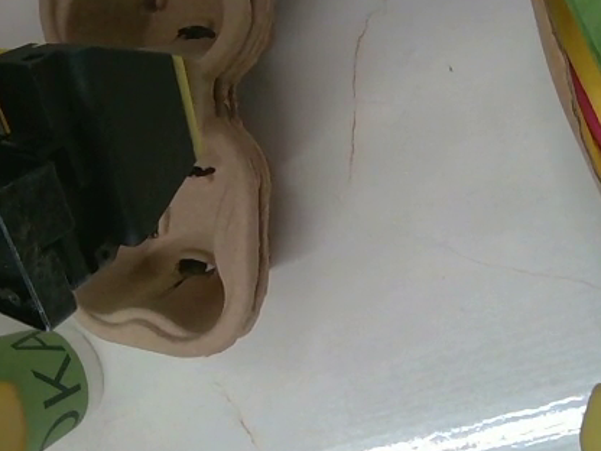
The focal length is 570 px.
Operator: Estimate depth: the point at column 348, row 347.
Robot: Maybe 269 millimetres.
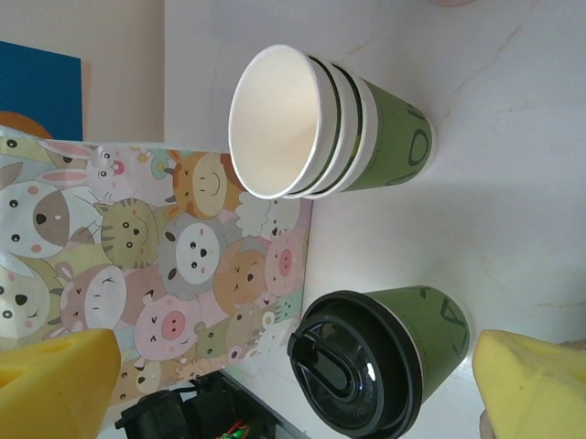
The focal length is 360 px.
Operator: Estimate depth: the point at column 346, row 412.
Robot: Maybe 204 millimetres.
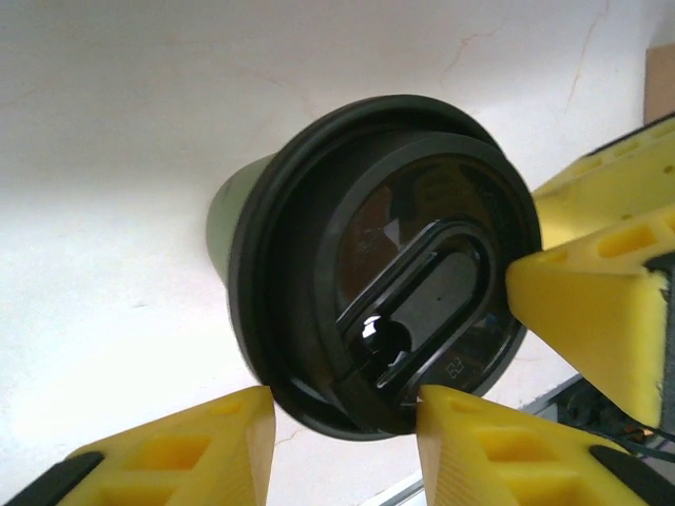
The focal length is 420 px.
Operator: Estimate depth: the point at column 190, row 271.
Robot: Maybe 186 millimetres.
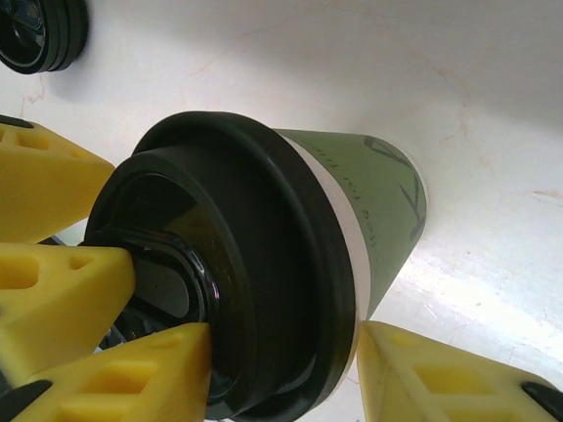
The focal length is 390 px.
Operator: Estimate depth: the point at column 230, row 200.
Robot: Maybe 83 millimetres.
